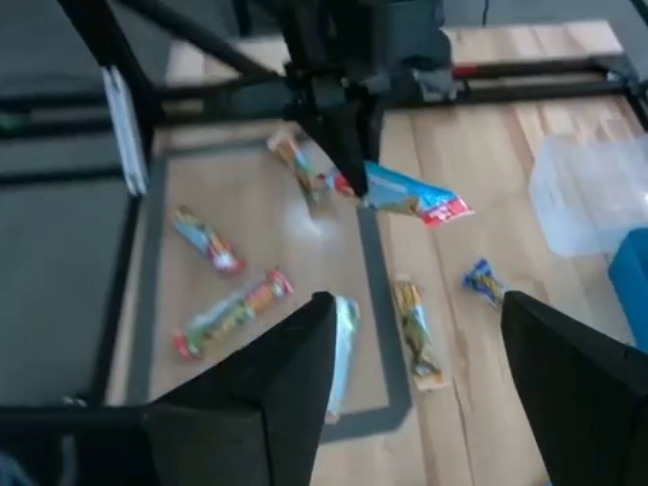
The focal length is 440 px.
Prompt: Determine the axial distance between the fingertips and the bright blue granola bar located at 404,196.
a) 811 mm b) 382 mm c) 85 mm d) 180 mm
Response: d) 180 mm

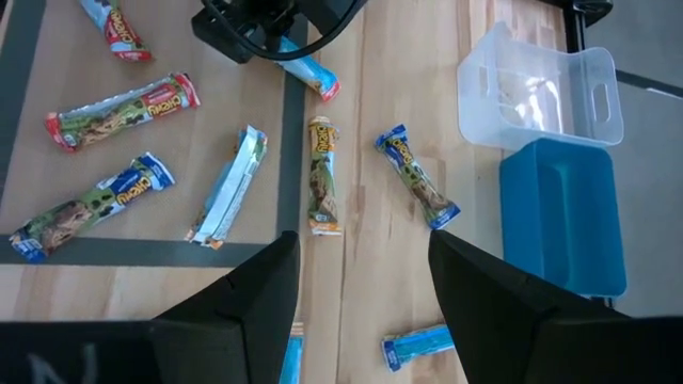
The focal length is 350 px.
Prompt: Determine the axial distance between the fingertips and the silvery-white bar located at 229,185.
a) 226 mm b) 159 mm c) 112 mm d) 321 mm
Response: a) 226 mm

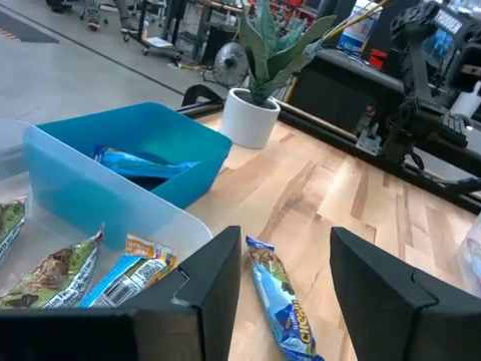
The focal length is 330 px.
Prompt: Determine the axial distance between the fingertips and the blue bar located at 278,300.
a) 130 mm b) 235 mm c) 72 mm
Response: a) 130 mm

